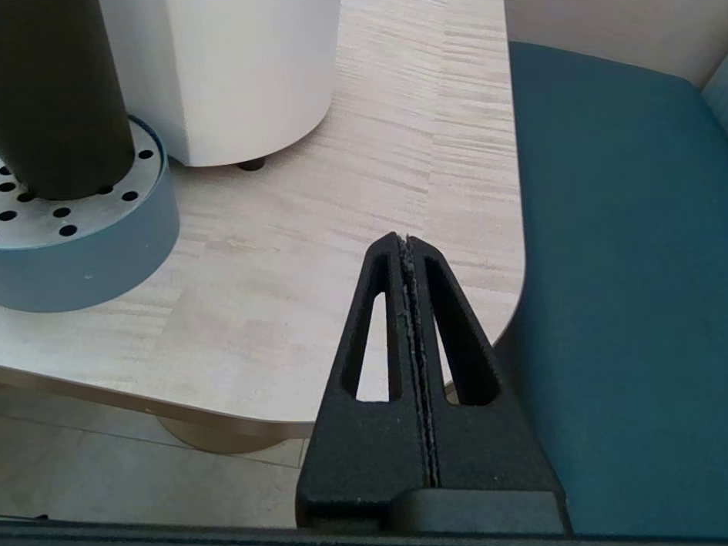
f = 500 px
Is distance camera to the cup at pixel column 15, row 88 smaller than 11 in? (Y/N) Y.
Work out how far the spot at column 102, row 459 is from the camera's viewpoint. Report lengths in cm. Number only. 93.8
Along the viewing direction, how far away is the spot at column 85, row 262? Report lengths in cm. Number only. 23.6
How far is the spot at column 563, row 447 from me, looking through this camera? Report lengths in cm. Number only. 54.1
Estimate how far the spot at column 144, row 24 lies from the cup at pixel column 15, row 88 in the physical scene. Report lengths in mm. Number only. 82
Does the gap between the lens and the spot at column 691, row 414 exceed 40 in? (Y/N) N.
